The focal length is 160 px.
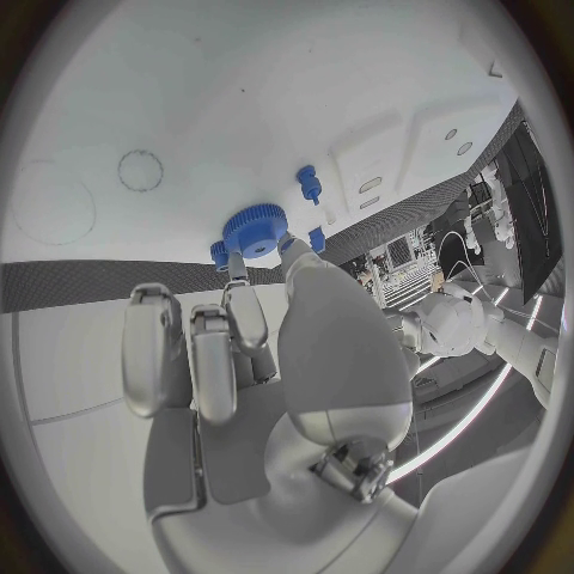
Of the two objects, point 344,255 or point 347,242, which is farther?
point 344,255

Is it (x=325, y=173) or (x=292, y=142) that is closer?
(x=292, y=142)

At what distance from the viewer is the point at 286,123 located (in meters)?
0.069

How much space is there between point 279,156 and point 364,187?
0.103 m

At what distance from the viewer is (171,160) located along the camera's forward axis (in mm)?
62

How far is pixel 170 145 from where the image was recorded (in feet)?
0.178

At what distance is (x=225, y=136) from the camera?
0.065 metres

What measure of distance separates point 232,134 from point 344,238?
12.16 inches

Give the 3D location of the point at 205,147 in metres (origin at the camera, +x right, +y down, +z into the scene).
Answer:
(-0.039, -0.057, 0.065)

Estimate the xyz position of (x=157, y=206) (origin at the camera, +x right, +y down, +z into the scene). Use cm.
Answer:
(-8.4, -4.3, 8.4)

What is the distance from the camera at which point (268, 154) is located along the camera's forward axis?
8.5 cm

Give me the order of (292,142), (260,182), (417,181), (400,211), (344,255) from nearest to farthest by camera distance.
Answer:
1. (292,142)
2. (260,182)
3. (417,181)
4. (400,211)
5. (344,255)

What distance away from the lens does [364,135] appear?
0.272 feet

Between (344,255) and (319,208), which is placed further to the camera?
(344,255)

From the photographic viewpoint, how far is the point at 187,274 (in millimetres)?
222

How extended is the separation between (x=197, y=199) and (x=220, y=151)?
3.7 centimetres

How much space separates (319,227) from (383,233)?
0.305 meters

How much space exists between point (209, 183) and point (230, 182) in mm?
14

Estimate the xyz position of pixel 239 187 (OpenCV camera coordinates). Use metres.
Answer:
(-0.030, -0.056, 0.103)

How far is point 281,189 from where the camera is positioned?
121 millimetres

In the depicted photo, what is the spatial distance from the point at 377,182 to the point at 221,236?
168 millimetres

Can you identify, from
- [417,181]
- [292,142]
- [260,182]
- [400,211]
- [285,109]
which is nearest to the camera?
[285,109]

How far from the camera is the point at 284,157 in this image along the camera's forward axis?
9.1 cm
